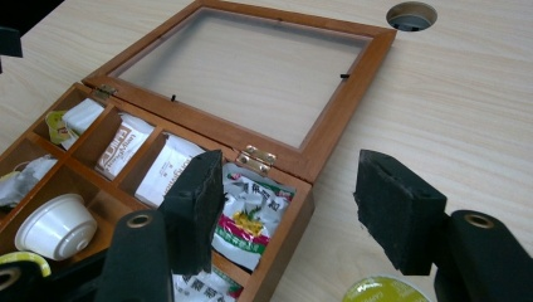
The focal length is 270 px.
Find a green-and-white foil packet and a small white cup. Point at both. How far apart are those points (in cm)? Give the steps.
Green-and-white foil packet: pixel (248, 218), depth ≈ 17.4 cm
Small white cup: pixel (55, 225), depth ≈ 20.6 cm
Gap across the image ≈ 14.9 cm
Depth gap = 20.6 − 17.4 = 3.2 cm
Total distance = √(gap across the image² + depth gap²) = √(14.9² + 3.2²) = 15.2 cm
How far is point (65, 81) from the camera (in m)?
0.364
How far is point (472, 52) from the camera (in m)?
0.256
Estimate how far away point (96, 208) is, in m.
0.251
